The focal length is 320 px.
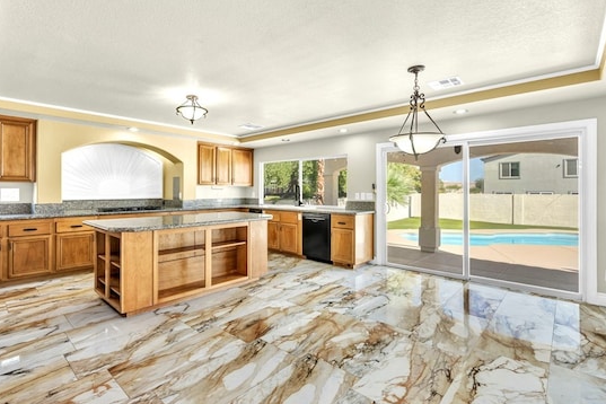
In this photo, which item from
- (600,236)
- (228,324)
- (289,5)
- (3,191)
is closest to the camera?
(289,5)

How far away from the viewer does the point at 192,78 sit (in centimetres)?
329

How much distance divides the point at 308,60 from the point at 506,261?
444cm

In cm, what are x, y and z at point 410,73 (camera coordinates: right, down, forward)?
(107, -129, 329)

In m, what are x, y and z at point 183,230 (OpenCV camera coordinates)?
(-1.32, 0.31, 3.45)

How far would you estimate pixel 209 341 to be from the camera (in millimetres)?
2612

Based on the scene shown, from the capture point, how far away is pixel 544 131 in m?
4.03

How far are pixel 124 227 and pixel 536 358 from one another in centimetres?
359

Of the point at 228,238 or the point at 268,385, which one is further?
the point at 228,238

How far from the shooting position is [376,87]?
3.71 m

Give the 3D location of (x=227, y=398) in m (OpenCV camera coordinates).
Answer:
(-0.46, 1.17, 1.92)

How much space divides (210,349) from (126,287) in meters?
1.17

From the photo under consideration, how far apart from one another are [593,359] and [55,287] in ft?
17.9

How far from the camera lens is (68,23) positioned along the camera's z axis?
2140 mm

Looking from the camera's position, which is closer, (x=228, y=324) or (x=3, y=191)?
(x=228, y=324)

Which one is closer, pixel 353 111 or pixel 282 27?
pixel 282 27

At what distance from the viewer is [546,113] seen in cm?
399

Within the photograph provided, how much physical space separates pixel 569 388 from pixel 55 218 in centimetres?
563

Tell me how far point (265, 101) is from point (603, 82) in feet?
11.3

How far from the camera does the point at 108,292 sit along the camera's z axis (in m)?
3.29

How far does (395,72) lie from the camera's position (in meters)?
3.25

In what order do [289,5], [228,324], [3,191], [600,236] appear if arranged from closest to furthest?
[289,5] → [228,324] → [600,236] → [3,191]

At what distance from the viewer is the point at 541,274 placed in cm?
460
